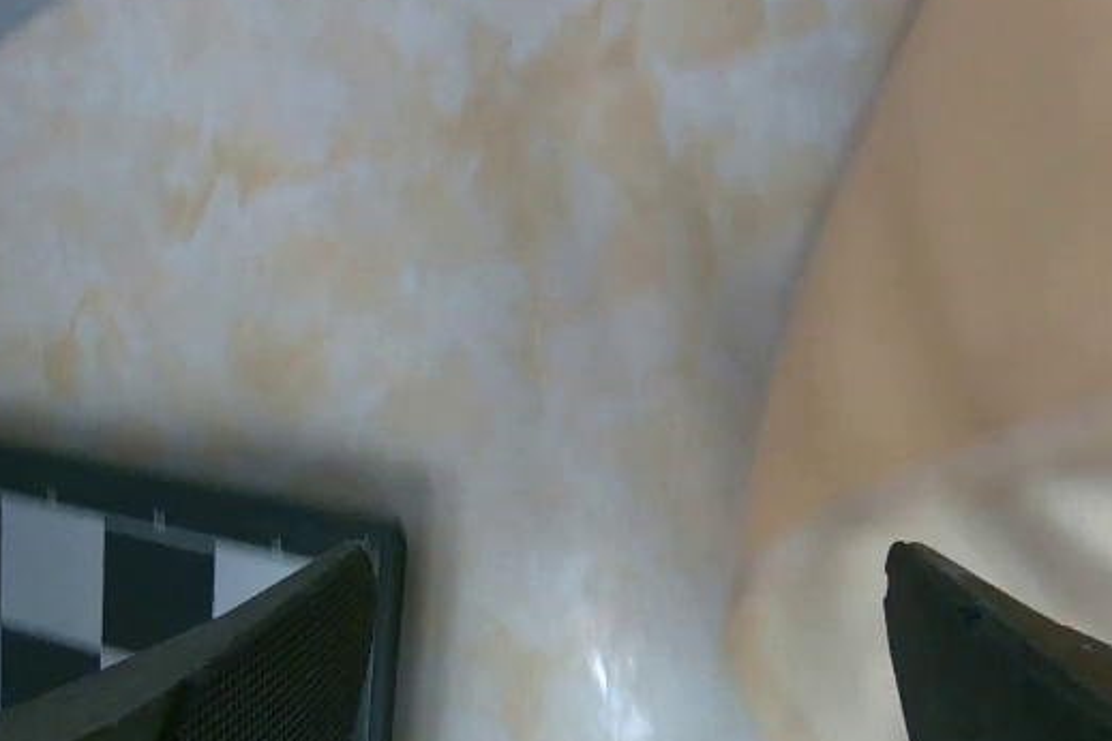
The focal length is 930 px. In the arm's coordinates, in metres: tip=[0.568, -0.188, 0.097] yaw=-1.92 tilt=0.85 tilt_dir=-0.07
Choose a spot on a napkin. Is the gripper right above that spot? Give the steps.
Napkin: at (1035, 255)
Going straight down, the gripper lands at: (713, 515)
Offset right in the image ~ 0.066 m
Offset up in the image ~ 0.056 m
Image right, in the arm's axes = (cos(yaw), sin(yaw)) = (cos(-1.92), sin(-1.92)) = (-0.342, -0.940)
Image up, in the arm's axes = (-sin(yaw), cos(yaw)) = (0.940, -0.342)
Move = offset right * image right + offset up * image up = 0.066 * (-0.342, -0.940) + 0.056 * (0.940, -0.342) = (0.030, -0.081) m
New position = tip + move = (0.568, -0.188) + (0.030, -0.081) = (0.598, -0.269) m
Length of the move = sqrt(0.030**2 + (-0.081)**2) = 0.086 m
Lined up (within 0.02 m)? 0.086 >= 0.02, so no
